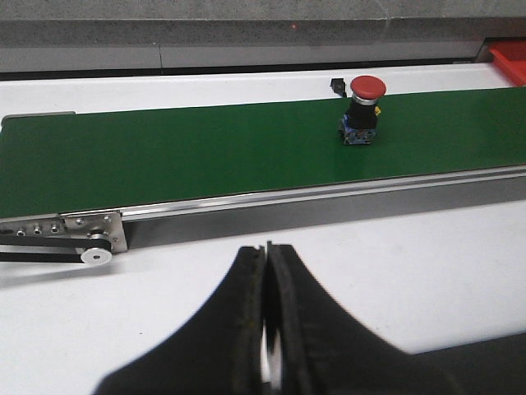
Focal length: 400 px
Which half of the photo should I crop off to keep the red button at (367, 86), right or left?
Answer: left
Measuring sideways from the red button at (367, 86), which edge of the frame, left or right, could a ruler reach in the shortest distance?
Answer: right
